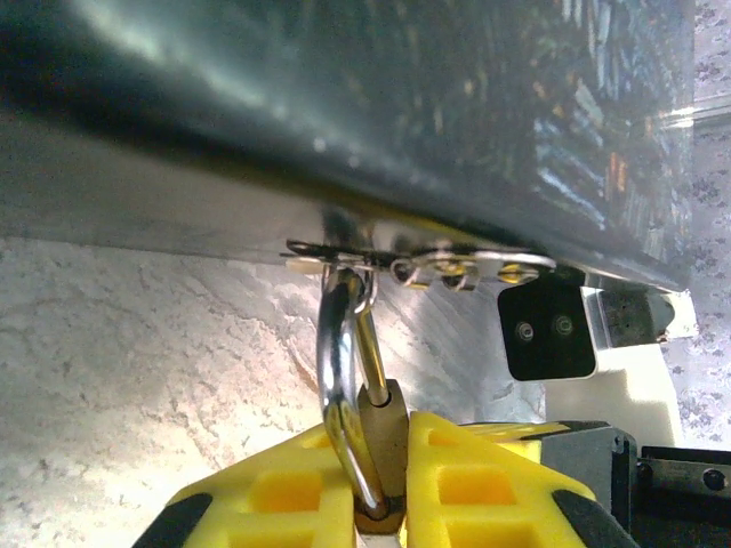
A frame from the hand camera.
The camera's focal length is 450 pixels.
### I'm trying to aim at the padlock at pixel (x=380, y=420) — tell me the sideways and up/down shift. In inches, please. Leave out the unit. Positive means left and up.
0.0, 0.4

